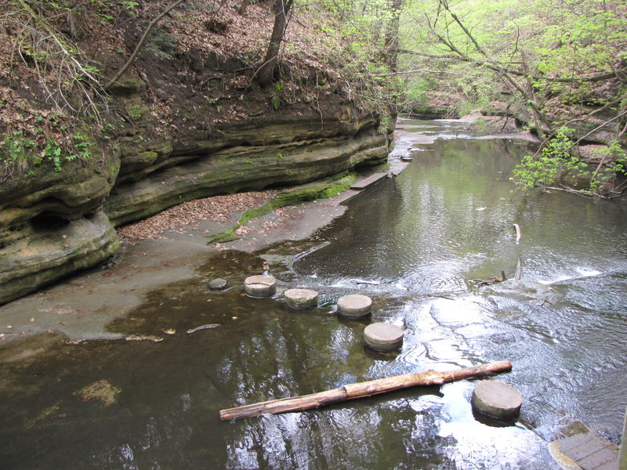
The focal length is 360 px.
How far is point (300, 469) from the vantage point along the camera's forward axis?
4004 mm

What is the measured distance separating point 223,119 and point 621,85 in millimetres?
12970

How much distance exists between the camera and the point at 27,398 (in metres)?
4.80

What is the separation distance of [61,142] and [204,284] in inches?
163

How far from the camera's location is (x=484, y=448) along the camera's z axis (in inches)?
169

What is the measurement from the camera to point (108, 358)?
18.5 ft

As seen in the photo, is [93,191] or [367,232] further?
[367,232]

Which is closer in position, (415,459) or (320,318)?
(415,459)

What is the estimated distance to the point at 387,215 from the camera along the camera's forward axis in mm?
13992

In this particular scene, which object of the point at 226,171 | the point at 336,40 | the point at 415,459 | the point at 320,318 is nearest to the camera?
the point at 415,459

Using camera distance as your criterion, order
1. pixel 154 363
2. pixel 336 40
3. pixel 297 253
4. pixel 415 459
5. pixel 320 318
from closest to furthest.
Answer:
pixel 415 459 → pixel 154 363 → pixel 320 318 → pixel 297 253 → pixel 336 40

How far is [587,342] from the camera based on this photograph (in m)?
6.04

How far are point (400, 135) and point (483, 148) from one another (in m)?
9.47

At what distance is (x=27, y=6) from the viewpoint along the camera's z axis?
7727 millimetres

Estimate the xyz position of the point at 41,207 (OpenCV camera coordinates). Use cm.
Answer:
(-554, -57, 725)

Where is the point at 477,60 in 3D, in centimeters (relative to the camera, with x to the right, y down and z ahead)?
(498, -529, 1081)

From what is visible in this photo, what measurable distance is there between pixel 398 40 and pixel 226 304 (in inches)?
666

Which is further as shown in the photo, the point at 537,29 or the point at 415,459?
the point at 537,29

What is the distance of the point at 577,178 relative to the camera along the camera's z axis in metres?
18.4

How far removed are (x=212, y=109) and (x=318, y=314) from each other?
338 inches

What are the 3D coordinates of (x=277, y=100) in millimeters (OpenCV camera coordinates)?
(-1352, -5096, 13508)

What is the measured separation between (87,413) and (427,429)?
4.39 m

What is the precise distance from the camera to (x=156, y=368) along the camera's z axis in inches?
215
